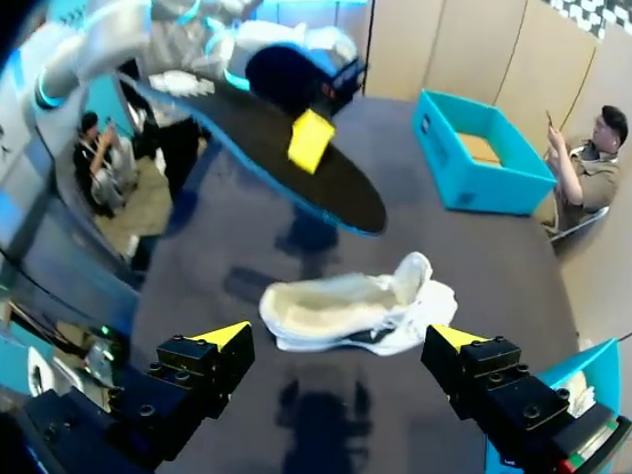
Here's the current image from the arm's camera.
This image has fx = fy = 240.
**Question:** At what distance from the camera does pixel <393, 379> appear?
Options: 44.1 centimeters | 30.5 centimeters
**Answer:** 30.5 centimeters

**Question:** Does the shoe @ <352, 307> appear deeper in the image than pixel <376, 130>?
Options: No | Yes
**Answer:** No

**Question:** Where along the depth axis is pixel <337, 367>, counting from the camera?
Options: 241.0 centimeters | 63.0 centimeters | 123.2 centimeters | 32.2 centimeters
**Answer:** 32.2 centimeters

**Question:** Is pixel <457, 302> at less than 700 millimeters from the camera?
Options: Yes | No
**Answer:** Yes

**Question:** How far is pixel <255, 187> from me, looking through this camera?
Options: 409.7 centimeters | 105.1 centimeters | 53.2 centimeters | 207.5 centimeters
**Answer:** 53.2 centimeters

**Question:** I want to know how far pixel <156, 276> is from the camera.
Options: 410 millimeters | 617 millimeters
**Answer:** 410 millimeters

